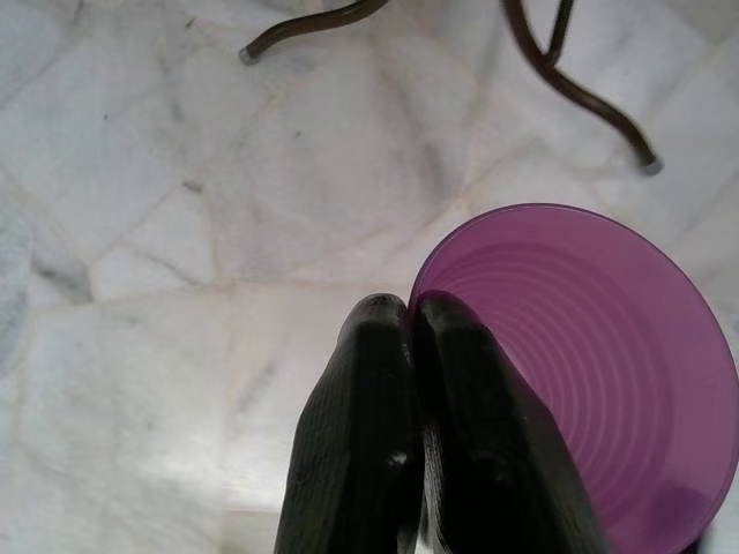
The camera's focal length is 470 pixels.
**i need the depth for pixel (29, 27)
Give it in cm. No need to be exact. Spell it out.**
Eighty-two centimetres

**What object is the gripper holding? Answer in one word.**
Cup

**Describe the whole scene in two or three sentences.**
A black gripper pinches the rim of an open purple cup with ridged rings inside it. Below is a pale, marble-like floor with grey veins and irregular joins. Curved dark metal legs with light-coloured tips are visible at the top of the view.

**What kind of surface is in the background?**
A pale marble-like floor

